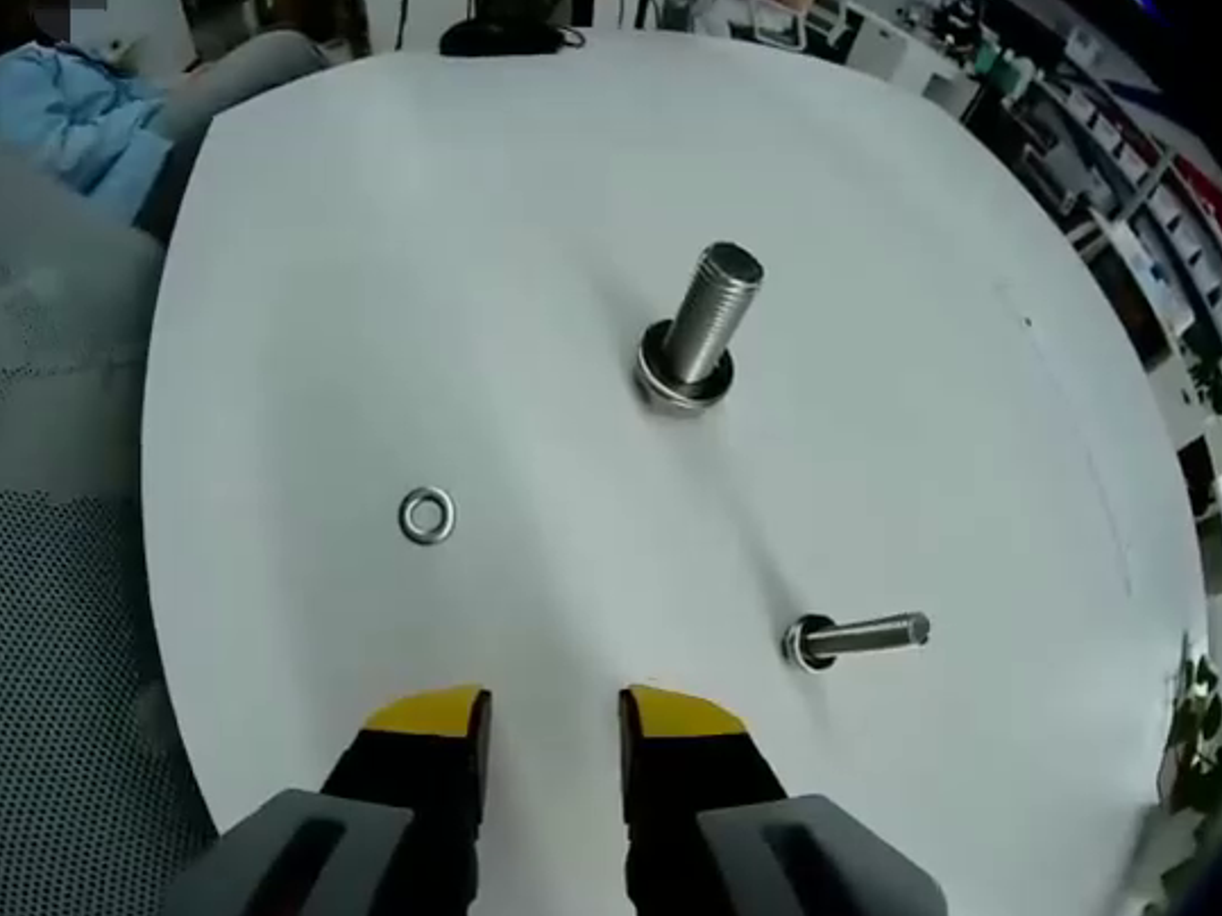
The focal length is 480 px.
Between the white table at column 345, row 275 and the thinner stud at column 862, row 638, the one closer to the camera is the thinner stud.
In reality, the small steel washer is 2 cm wide.
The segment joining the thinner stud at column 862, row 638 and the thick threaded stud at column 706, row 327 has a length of 10 cm.
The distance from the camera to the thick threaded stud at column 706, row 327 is 13 cm.
